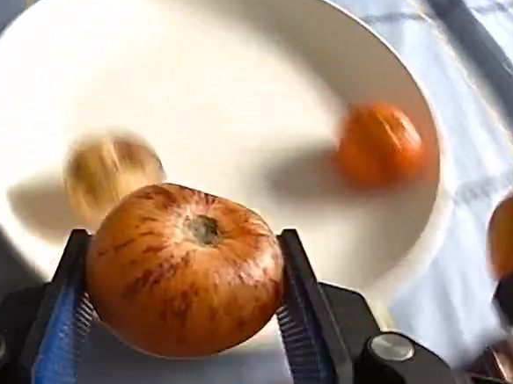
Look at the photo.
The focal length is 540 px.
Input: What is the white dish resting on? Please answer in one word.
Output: Cloth
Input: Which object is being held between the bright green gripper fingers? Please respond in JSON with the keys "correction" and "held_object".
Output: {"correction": "The gripper fingers are black and blue, not bright green.", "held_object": "a round, streaked orange-red fruit resembling an apple"}
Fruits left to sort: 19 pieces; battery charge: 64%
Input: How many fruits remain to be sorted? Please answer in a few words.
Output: 19 pieces
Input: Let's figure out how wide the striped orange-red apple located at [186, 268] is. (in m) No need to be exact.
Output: 0.04
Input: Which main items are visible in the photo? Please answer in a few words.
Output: Streaked apple-like fruit, orange round object, blurred beige object, white dish, cloth, gripper
